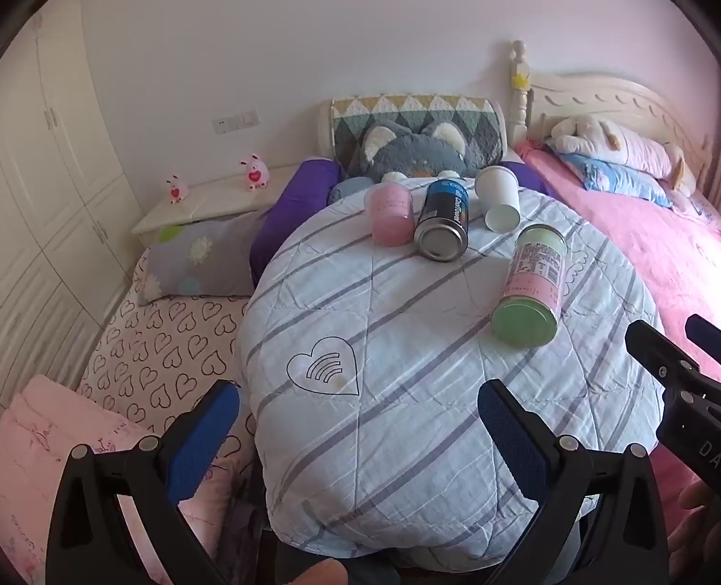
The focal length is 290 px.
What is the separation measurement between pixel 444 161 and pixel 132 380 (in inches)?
51.83

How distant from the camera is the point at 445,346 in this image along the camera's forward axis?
256 mm

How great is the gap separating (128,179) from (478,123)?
79.89 inches

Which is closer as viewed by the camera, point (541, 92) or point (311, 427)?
point (311, 427)

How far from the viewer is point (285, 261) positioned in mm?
373

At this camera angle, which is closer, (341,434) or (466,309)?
(341,434)

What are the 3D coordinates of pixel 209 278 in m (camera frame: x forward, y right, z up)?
(0.946, -0.549, 0.052)

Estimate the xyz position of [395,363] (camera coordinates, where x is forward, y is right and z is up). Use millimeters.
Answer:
(249, 31, -62)

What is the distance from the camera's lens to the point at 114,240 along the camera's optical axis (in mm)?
1291

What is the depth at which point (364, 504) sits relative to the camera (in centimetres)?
17.2

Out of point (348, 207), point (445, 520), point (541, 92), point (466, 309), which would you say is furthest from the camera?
point (541, 92)

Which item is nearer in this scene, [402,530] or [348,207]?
[402,530]

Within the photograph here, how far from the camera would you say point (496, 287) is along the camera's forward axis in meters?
0.301

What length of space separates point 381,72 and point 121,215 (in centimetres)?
171.8

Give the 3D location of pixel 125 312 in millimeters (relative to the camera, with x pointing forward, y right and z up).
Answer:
(987, -1067, -84)

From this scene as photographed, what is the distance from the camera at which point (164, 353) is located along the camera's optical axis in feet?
2.668

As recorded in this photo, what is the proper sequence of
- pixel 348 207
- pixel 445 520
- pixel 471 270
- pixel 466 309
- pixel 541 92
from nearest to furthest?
pixel 445 520
pixel 466 309
pixel 471 270
pixel 348 207
pixel 541 92

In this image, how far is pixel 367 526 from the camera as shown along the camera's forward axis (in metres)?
0.170

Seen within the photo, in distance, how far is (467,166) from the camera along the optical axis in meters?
0.907

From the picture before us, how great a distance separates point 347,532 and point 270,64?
58.10 inches

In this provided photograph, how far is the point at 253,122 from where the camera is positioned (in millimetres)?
1137

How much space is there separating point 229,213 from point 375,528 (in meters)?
1.191

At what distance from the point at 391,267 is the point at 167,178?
152.0 cm
